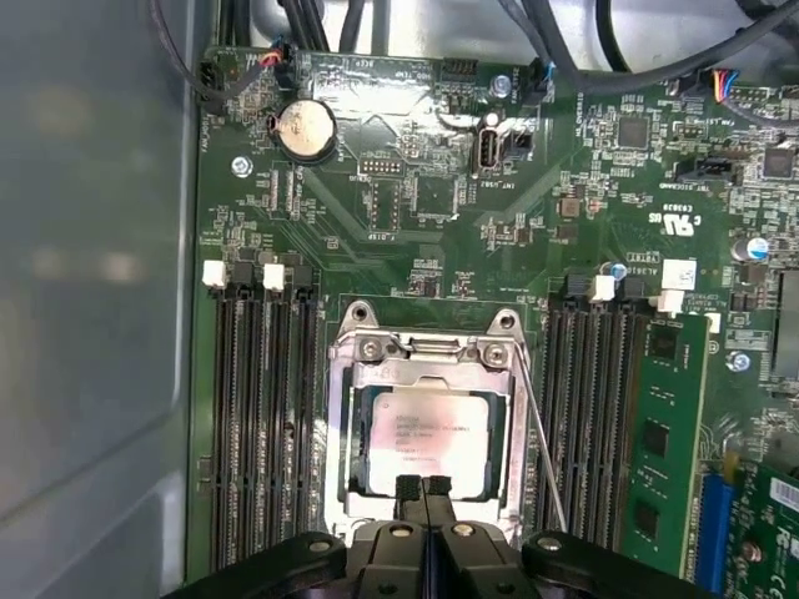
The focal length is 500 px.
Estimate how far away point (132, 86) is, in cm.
13.9
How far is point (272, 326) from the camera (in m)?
0.184
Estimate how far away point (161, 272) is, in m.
0.165
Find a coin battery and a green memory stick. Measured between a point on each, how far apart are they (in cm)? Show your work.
Coin battery: pixel (303, 130), depth ~ 17.7 cm
Green memory stick: pixel (656, 437), depth ~ 17.3 cm
Offset across the image ~ 16.6 cm
Depth offset = 17.7 - 17.3 = 0.4 cm
Distance = sqrt(offset across the image**2 + depth offset**2) = sqrt(16.6**2 + 0.4**2) = 16.6 cm
